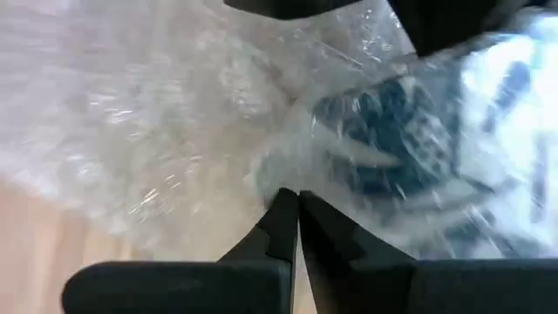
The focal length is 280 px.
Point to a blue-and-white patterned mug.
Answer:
[393,131]

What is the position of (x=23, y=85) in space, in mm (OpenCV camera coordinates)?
(-107, -30, 117)

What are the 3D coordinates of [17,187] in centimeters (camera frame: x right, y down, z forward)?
(-11.4, 1.3, 12.2)

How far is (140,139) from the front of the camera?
0.409 feet

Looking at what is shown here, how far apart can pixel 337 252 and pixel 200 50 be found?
105 mm

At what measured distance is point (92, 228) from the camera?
128 mm

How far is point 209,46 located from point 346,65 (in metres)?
0.063

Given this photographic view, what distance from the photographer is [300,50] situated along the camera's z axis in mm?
131

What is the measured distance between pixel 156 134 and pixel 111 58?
0.120 feet

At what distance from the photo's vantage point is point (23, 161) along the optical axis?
4.74 inches

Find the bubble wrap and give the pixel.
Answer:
(283, 178)

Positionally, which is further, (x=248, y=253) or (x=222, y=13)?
(x=222, y=13)

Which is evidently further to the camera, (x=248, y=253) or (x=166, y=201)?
(x=166, y=201)

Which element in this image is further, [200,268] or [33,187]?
[33,187]

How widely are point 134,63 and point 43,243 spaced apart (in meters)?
0.093

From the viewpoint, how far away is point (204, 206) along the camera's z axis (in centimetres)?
13.2

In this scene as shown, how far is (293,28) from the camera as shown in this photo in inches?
5.15

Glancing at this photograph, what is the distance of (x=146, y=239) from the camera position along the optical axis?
5.16 inches

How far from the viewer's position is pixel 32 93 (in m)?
0.117
